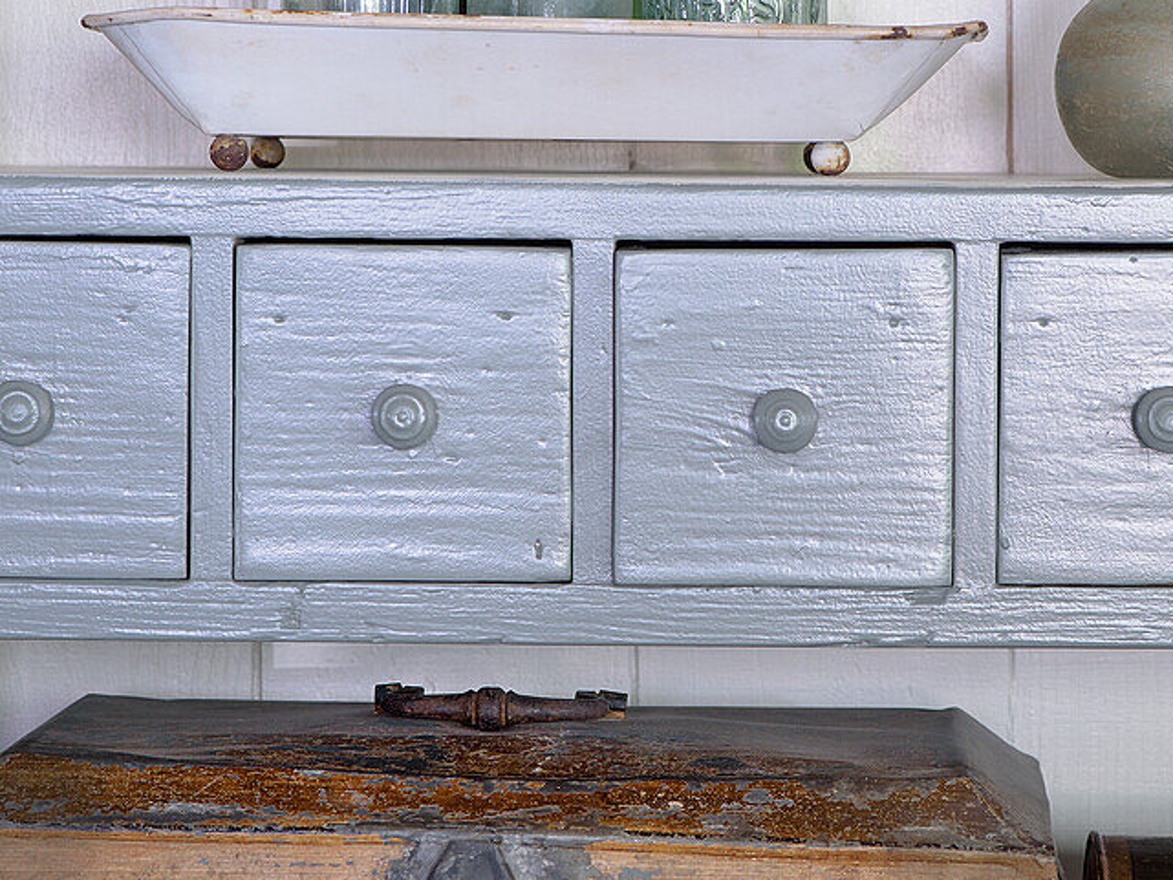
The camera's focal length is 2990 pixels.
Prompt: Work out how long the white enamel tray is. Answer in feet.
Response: 1.3 feet.

